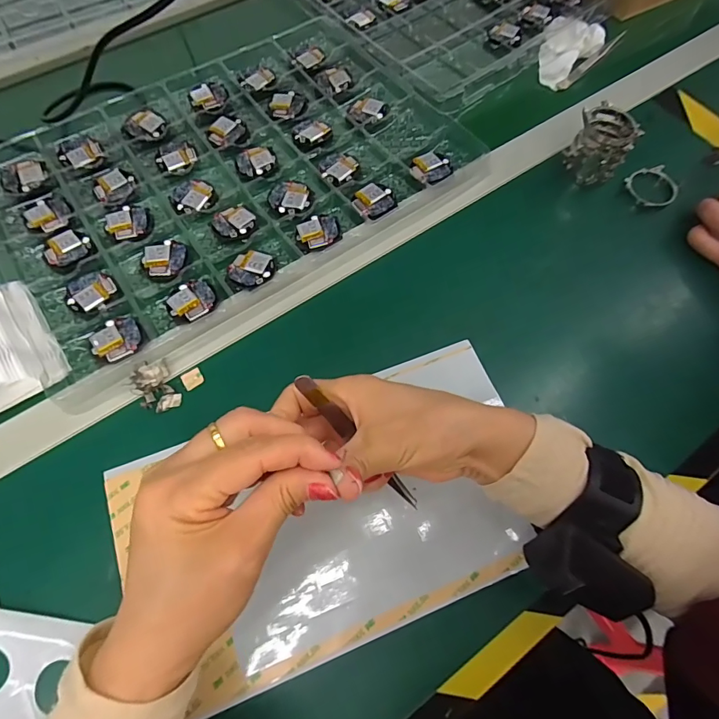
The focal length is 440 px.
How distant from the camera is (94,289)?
37.8 cm

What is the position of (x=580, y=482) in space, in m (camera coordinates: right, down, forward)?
(0.125, 0.070, 0.249)

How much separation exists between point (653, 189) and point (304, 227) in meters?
0.35

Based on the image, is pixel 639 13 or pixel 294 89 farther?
pixel 639 13

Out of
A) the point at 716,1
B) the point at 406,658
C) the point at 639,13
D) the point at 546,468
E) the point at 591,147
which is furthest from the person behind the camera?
the point at 716,1

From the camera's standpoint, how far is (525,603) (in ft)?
0.96

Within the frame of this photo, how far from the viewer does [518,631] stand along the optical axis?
0.28m

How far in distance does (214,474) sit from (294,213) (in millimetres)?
306

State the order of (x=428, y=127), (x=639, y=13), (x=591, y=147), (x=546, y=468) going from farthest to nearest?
(x=639, y=13) > (x=428, y=127) > (x=591, y=147) > (x=546, y=468)

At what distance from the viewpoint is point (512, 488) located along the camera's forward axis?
256 mm

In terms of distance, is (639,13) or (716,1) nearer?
(639,13)

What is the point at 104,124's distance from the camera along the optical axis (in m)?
0.46

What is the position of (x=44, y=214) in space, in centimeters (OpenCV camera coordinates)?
(-29.8, -13.7, 41.5)

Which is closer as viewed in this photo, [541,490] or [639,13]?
[541,490]

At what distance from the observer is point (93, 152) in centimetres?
44.8

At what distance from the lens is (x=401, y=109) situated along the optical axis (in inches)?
18.54

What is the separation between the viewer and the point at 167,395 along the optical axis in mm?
343

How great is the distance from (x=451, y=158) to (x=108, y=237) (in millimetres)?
344

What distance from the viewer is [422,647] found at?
11.97 inches

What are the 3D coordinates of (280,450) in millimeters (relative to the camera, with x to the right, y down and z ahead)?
(-33, 38, 185)

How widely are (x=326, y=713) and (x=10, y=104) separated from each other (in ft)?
2.26

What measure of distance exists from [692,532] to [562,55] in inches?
20.78

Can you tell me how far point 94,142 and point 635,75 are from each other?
58.9 cm
